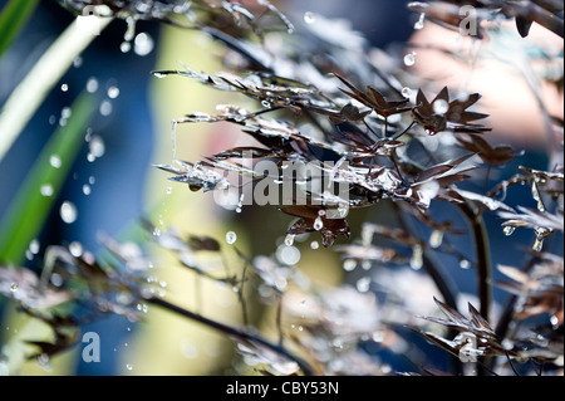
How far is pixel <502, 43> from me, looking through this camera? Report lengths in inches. Estimated at 28.4 inches.
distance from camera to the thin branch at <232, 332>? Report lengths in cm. Approximately 65.5 centimetres.
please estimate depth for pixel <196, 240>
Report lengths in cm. Pixel <196, 240> sits about 67.6 centimetres away.
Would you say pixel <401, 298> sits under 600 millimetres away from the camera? no
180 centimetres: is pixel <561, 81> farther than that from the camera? no
